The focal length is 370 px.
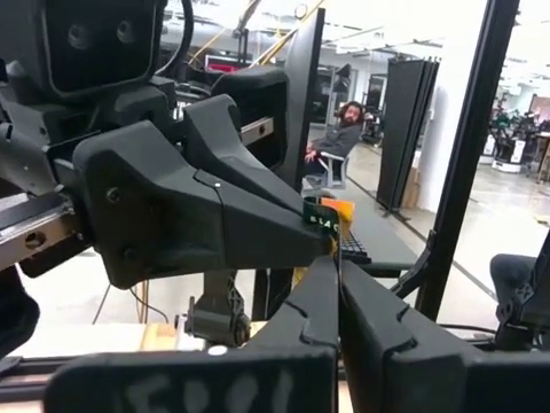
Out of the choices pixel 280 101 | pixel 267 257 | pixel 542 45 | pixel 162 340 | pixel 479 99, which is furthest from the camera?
pixel 542 45

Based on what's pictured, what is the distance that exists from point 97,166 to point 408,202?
176.15 inches

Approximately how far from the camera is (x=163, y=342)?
0.720m

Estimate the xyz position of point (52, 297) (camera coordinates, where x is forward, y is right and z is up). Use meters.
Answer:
(2.226, -1.275, -0.525)

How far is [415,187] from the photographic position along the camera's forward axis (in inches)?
167.09

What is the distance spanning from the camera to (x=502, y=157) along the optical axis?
5.142m

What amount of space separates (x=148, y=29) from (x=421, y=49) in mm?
5059

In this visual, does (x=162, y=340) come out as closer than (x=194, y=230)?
No

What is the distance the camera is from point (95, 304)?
220.3 cm

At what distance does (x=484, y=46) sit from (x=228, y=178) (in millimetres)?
507

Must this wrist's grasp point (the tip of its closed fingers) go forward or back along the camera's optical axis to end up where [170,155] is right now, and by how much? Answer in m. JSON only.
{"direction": "forward", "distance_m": 0.027}

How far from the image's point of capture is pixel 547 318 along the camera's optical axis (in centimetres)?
66.8

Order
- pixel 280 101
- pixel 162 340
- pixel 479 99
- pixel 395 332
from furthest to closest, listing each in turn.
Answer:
pixel 162 340
pixel 479 99
pixel 280 101
pixel 395 332

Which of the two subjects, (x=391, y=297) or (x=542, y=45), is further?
(x=542, y=45)

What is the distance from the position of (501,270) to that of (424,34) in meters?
3.472

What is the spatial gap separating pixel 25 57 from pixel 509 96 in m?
5.932

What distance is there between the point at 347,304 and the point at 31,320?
0.376ft

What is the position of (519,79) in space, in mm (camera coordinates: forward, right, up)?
(4576, 3191, 1656)

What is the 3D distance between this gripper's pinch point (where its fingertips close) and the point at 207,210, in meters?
0.049

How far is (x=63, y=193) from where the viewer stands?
135 millimetres

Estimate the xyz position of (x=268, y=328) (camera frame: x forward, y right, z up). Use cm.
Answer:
(6.6, -0.1, -2.2)

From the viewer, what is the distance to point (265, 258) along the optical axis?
12.6cm

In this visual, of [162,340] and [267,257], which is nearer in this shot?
[267,257]

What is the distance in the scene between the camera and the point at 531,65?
446.0 cm

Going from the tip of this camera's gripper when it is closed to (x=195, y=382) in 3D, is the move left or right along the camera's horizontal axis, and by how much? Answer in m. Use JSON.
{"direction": "left", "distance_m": 0.027}

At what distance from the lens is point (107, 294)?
7.548ft

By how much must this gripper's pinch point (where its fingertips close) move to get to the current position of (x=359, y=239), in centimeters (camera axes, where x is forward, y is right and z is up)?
(97.7, 23.1, -7.7)
